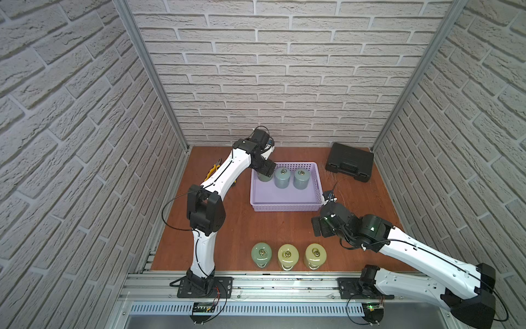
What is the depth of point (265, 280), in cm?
78.4
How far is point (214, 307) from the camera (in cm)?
72.2
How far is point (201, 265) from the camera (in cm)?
61.7
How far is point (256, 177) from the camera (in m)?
0.969
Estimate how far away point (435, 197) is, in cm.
81.2
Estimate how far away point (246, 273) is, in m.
0.803
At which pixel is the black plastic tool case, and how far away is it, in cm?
(358, 162), 108.6 cm
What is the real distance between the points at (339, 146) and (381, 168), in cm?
28.9
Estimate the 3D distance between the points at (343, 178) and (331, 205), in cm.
56.6
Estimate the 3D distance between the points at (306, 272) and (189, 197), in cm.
56.9
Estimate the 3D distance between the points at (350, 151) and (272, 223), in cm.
65.0
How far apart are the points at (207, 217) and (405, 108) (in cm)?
106.3
